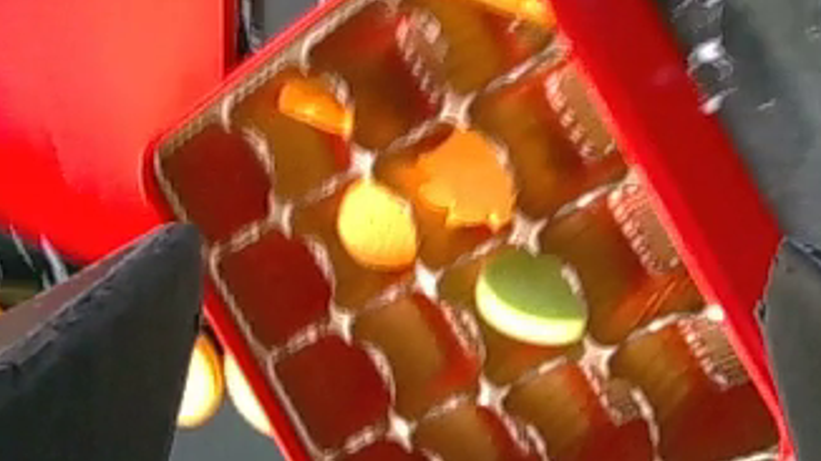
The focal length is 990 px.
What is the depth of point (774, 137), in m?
0.303
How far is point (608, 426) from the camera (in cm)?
34.4
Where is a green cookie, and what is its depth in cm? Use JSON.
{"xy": [532, 295], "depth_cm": 31.1}
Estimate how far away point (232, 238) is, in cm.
37.0
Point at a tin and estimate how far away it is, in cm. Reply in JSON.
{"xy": [666, 99], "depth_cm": 29.1}
